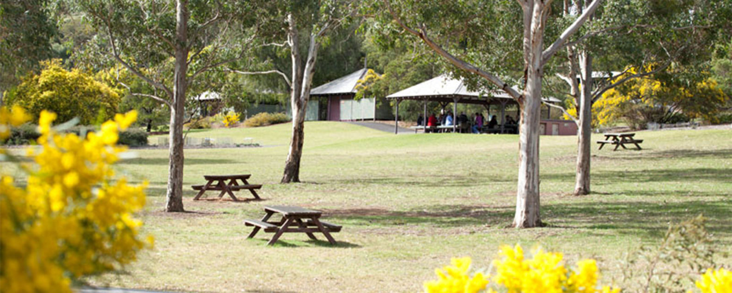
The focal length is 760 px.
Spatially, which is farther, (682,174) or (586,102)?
(682,174)

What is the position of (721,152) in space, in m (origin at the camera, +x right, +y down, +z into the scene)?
(12.86, 0.22, 27.53)

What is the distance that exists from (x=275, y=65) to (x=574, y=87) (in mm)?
46938

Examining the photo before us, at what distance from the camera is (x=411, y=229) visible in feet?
45.0

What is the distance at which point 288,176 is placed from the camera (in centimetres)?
2339

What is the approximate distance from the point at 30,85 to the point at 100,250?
42.2 m

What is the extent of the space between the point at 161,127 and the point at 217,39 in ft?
158

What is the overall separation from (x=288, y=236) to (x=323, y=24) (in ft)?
32.0

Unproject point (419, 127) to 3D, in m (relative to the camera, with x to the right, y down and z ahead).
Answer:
(3.57, -1.23, 50.50)

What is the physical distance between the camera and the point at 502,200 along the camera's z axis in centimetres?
1856

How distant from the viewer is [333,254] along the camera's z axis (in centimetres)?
1084

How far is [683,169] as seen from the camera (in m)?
23.5

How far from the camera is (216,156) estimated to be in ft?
124

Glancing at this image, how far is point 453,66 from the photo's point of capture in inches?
677

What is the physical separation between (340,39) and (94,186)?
55.5m

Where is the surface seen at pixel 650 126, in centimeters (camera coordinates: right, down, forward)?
(1667, -116, 4450)

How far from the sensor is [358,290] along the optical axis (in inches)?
324

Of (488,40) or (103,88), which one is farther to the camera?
(103,88)

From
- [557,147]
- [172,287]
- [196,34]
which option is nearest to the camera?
[172,287]

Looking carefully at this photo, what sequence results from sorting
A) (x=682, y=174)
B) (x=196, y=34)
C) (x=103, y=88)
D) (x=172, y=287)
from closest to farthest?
(x=172, y=287)
(x=196, y=34)
(x=682, y=174)
(x=103, y=88)

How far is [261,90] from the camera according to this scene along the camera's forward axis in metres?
65.1

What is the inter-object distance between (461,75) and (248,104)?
9.55 meters

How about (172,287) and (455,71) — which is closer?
(172,287)
